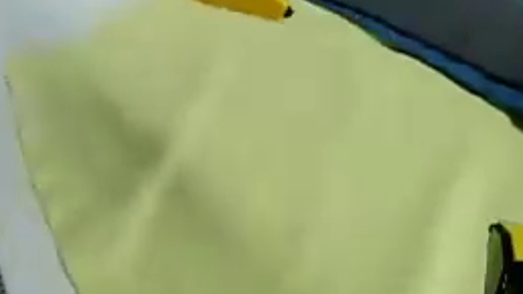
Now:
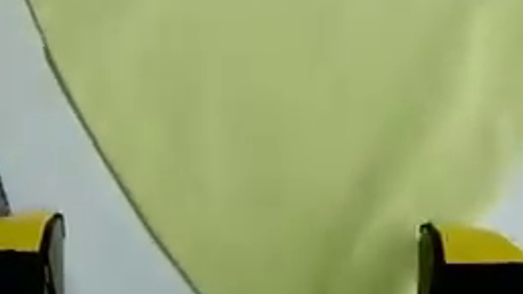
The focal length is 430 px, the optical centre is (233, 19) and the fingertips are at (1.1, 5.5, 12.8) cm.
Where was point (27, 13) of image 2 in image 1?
[38, 208]
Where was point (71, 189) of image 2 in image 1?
out of view
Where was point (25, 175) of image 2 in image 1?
out of view
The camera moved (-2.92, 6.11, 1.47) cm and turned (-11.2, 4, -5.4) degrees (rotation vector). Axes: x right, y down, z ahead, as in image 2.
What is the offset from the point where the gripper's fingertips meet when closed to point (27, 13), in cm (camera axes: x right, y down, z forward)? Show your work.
In image 1: (38, 208)
Lens distortion: too large to triangulate
Depth ~ 21.6 cm
Right of the camera ~ -11.3 cm
Down from the camera ~ -0.4 cm
From the fingertips = (right, down, depth) - fingertips = (-11.3, -0.4, 21.6) - (1.1, 5.5, 12.8) = (-12.4, -5.9, 8.8) cm
Between the fingers? no
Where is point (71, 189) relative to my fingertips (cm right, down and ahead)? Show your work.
In image 1: out of view, so can't triangulate
Depth ~ 14.6 cm
Right of the camera ~ -6.1 cm
Down from the camera ~ 6.5 cm
From the fingertips = (right, down, depth) - fingertips = (-6.1, 6.5, 14.6) - (1.1, 5.5, 12.8) = (-7.2, 1.0, 1.8) cm
Between the fingers? no
